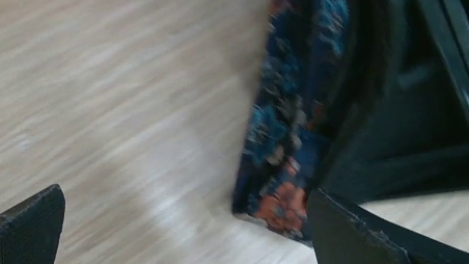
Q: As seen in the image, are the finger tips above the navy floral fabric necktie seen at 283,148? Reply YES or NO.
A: NO
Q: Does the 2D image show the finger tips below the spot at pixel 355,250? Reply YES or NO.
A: NO
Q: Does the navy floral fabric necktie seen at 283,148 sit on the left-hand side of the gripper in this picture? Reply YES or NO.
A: NO
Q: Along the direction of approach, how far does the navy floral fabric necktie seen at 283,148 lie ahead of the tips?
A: 6.6 centimeters
